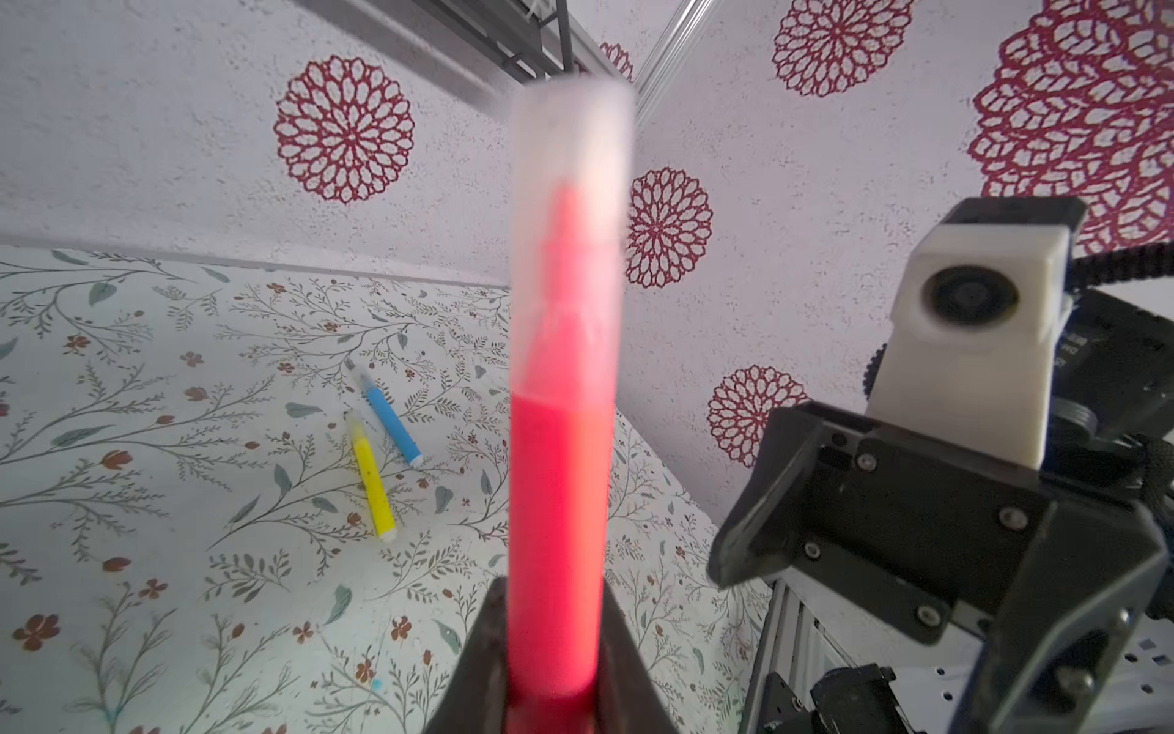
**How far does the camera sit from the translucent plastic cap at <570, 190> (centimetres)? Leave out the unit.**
5

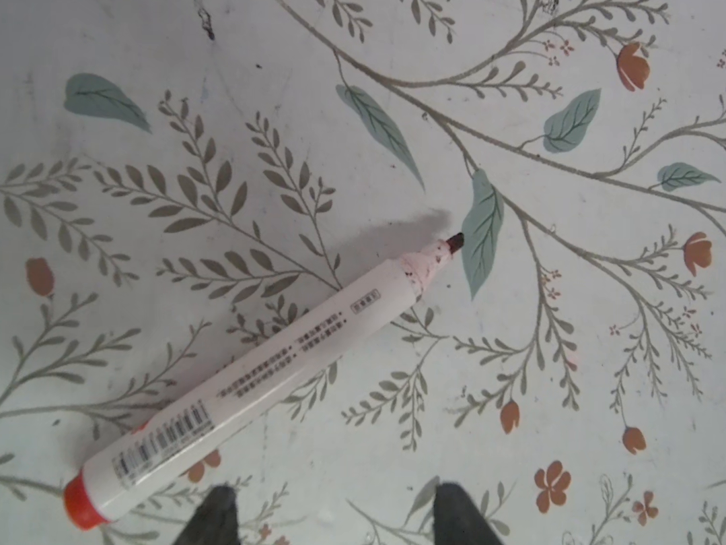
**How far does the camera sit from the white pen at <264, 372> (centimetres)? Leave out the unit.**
12

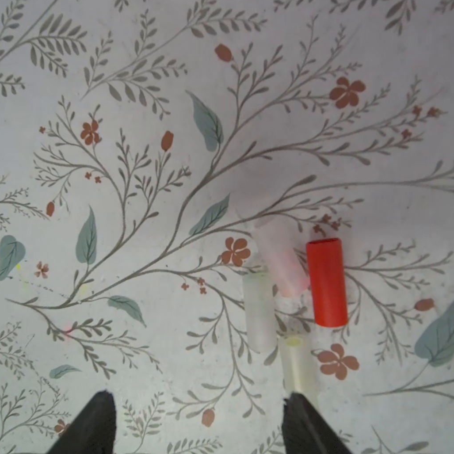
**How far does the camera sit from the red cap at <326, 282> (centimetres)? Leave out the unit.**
14

